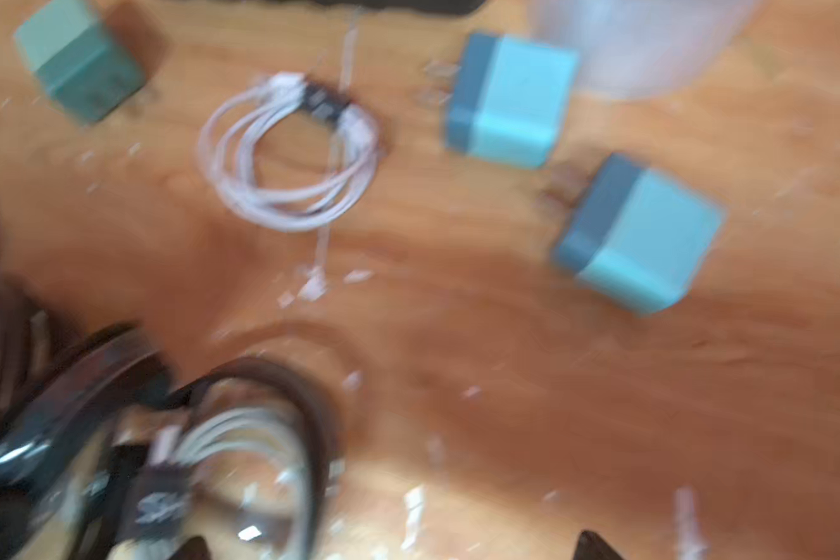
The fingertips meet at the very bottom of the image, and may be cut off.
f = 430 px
Along the tool axis, the teal plug @ (x=85, y=69) sits beyond the tool tip by 169 millimetres.
In the left-right direction, the teal plug @ (x=85, y=69) is displaced from the claw by 152 millimetres left.
